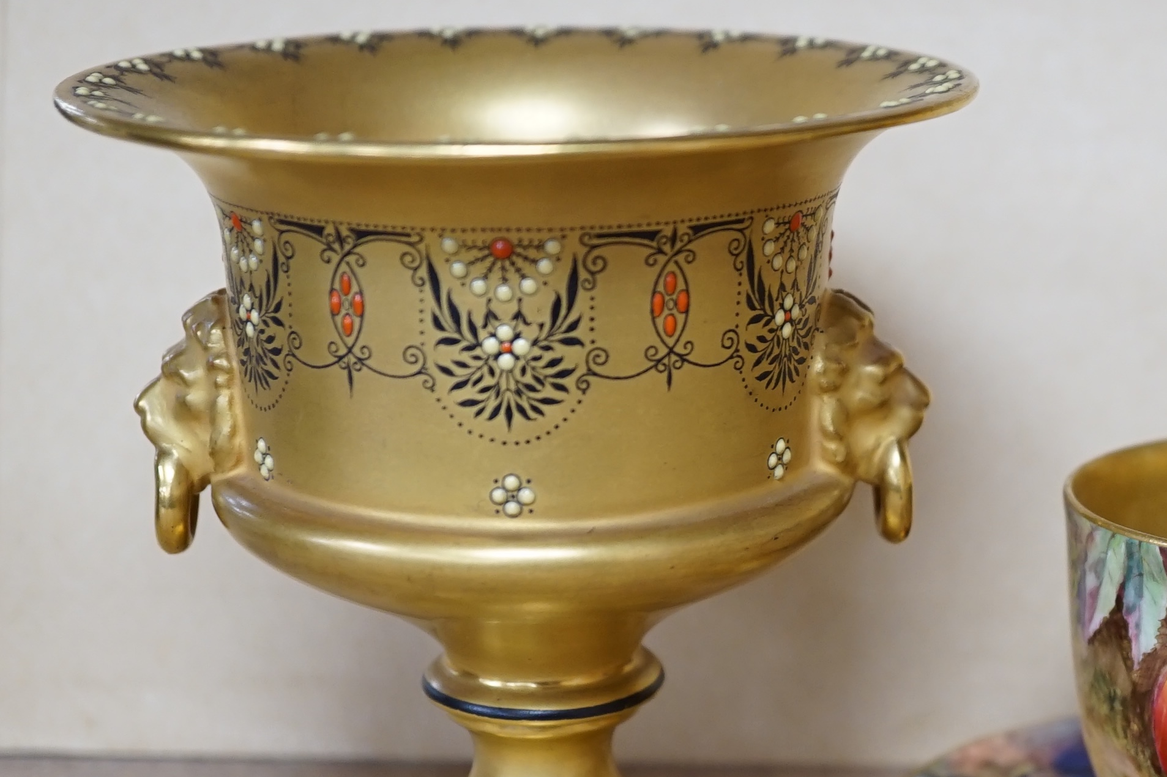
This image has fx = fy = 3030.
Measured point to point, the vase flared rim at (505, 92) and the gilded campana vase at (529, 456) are 0.075 metres apart.
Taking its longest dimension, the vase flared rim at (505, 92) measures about 0.122 metres.
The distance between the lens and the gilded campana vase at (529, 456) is 0.358 metres.
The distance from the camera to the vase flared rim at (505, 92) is 0.412 metres.
